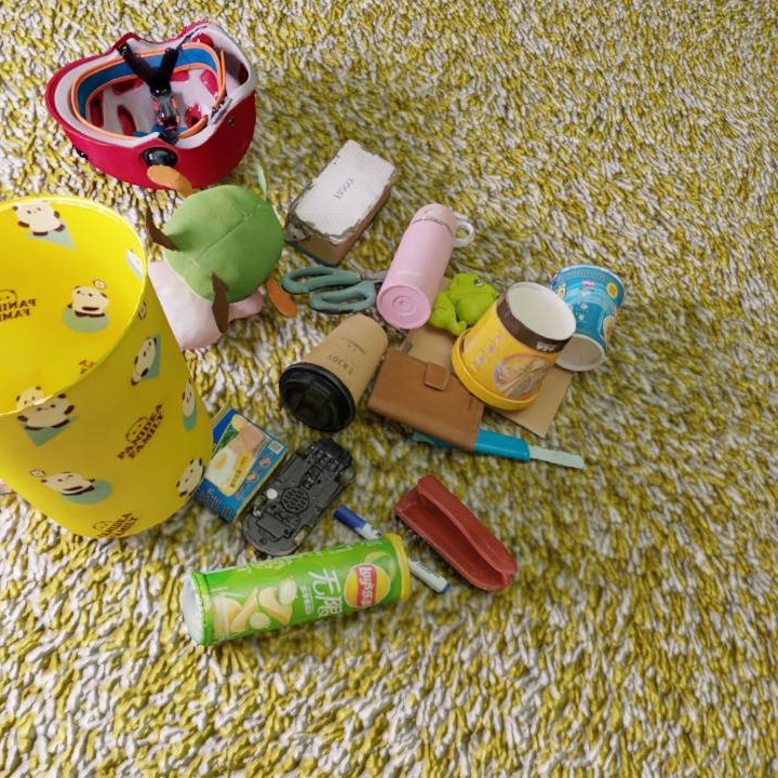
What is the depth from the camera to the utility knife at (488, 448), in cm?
116.6
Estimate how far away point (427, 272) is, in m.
1.188
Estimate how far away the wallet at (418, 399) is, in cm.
115.3
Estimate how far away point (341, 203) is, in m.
1.234
